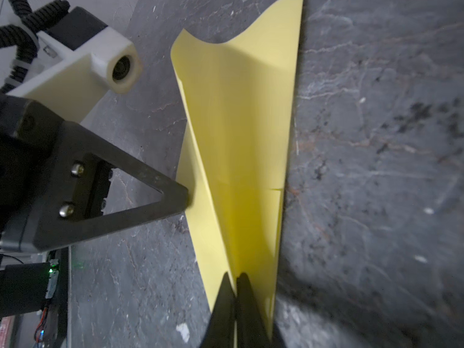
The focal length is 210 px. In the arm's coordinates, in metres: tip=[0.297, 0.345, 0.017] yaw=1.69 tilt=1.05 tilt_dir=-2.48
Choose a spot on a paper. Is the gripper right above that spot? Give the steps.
Paper: pixel (240, 227)
Going straight down, the gripper lands at: (244, 280)
Gap right in the picture ≈ 0.001 m
Gap up in the picture ≈ 0.023 m
Picture right, in the arm's axes = (cos(yaw), sin(yaw)) = (cos(1.69), sin(1.69)) = (-0.119, 0.993)
Picture up, in the arm's axes = (-sin(yaw), cos(yaw)) = (-0.993, -0.119)
Move = gap right · picture right + gap up · picture up = 0.001 · (-0.119, 0.993) + 0.023 · (-0.993, -0.119) = (-0.023, -0.002) m
Target = tip + move = (0.297, 0.345) + (-0.023, -0.002) = (0.274, 0.343) m
Length of the move = √((-0.023)² + (-0.002)²) = 0.023 m
Lined up (within 0.02 m)? 0.023 ≥ 0.02, so no
